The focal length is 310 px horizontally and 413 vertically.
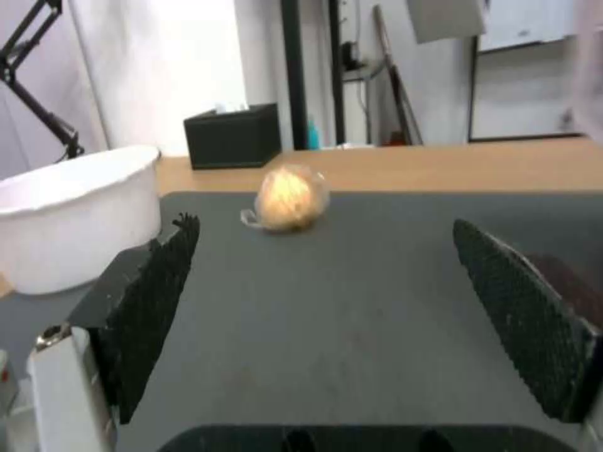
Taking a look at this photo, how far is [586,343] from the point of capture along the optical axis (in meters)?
0.069

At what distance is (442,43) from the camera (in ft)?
7.990

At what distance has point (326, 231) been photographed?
0.407 meters

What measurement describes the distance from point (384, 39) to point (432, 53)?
42.3cm

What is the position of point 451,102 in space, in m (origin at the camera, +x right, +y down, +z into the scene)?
(1.256, -0.772, 2.549)

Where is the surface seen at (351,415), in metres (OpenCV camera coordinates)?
(0.033, 0.096, 0.205)

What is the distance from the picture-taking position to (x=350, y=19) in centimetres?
253.6

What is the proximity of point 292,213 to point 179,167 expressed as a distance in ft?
1.703

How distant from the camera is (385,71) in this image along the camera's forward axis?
2499mm

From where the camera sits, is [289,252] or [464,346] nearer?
[464,346]

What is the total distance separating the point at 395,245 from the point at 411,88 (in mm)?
2569

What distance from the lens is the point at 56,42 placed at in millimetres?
872

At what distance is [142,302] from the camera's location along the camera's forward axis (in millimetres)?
85

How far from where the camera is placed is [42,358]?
0.064 metres

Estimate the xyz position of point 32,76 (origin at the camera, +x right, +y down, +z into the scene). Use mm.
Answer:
(-817, -339, 918)

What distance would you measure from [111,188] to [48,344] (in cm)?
33.4

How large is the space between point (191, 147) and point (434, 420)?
68.4cm

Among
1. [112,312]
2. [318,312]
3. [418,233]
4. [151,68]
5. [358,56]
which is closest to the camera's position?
[112,312]

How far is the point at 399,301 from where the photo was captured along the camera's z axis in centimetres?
28.3

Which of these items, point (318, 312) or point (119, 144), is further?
point (119, 144)

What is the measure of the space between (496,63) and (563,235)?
257.2 cm

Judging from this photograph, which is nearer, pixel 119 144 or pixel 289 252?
pixel 289 252

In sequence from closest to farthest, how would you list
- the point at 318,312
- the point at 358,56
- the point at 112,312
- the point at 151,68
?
the point at 112,312 → the point at 318,312 → the point at 151,68 → the point at 358,56
